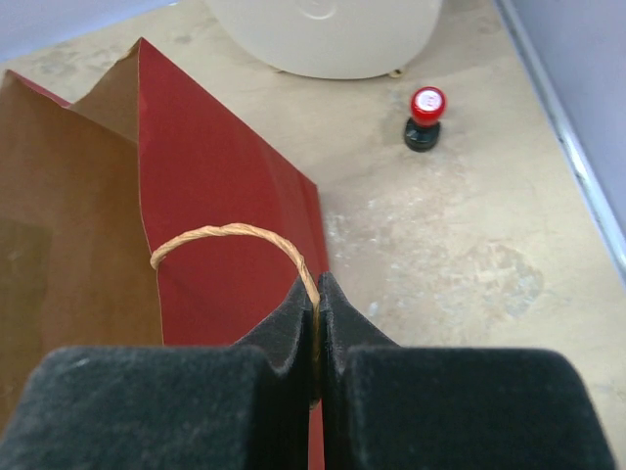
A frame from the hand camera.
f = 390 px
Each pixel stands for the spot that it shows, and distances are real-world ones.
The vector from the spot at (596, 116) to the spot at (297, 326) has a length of 48.3 centimeters.
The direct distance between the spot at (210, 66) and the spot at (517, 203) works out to 42.4 centimeters.
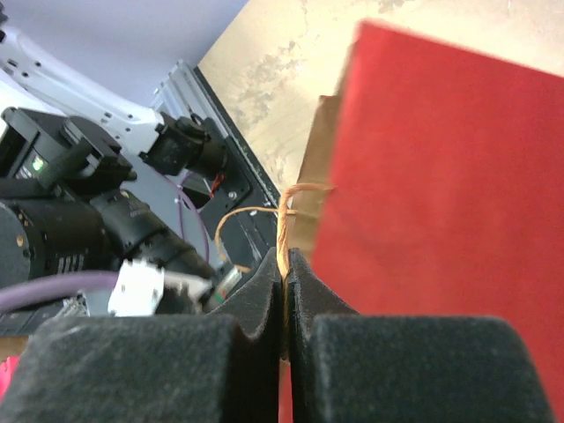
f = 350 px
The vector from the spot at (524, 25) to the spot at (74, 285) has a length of 51.1 centimeters.
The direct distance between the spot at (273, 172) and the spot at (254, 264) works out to 15.0 centimeters.
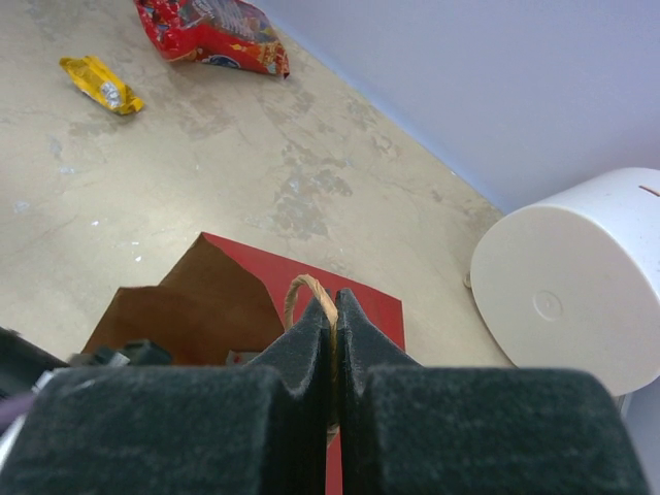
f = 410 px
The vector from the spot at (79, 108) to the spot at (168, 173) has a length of 15.7 centimeters.
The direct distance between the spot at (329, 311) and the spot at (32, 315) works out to 45.8 centimeters.
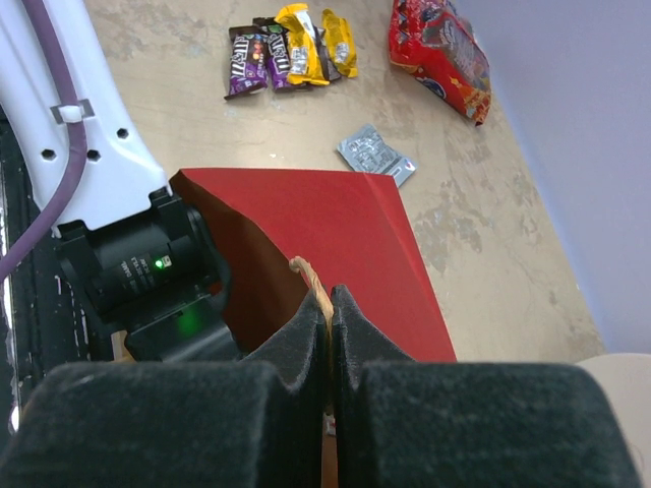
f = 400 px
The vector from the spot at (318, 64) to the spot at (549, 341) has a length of 54.7 centimeters.
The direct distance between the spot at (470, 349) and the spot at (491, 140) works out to 38.5 centimeters.
